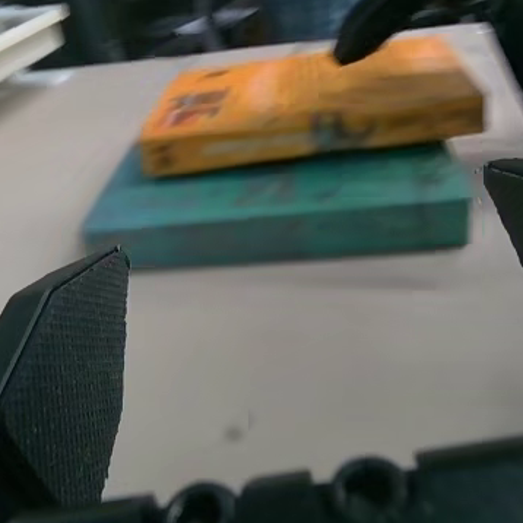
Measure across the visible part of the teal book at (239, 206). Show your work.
True size ≈ 21.4 cm
Edge pixels: (92, 208), (469, 204)
Apparent size = √((469 - 92)² + (208 - 204)²) = 377 px
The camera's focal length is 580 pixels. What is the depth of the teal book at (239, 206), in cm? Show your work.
Distance = focal length · true size / apparent size = 580 · 21.4 / 377 = 32.9 cm
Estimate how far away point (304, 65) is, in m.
0.422
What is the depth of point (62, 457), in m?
0.074
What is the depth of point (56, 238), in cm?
36.0
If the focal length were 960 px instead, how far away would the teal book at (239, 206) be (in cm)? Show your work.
Distance = focal length · true size / apparent size = 960 · 21.4 / 377 = 54.5 cm
